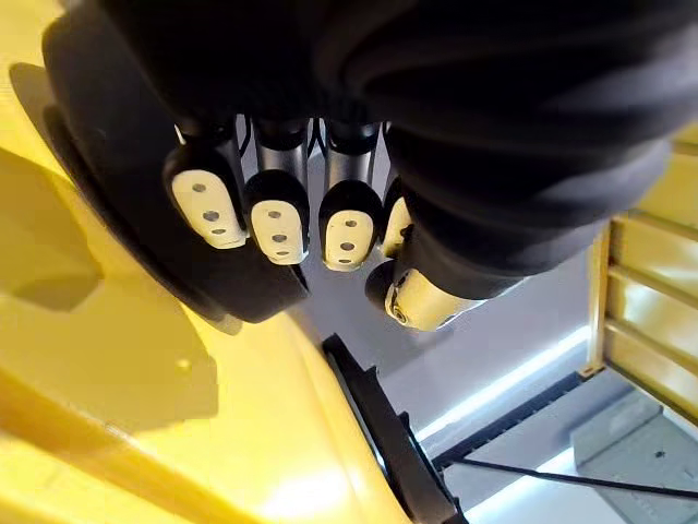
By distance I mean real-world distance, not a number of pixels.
- Q: distance between the spot at pixel (157, 132) and the spot at pixel (489, 286)? Round it.
- ~14 cm
- Let me know the depth of the spot at pixel (489, 286). Round it.
- ~8 cm
- Compare the spot at pixel (157, 132) with the spot at pixel (4, 413): which one is closer to the camera?
- the spot at pixel (4, 413)
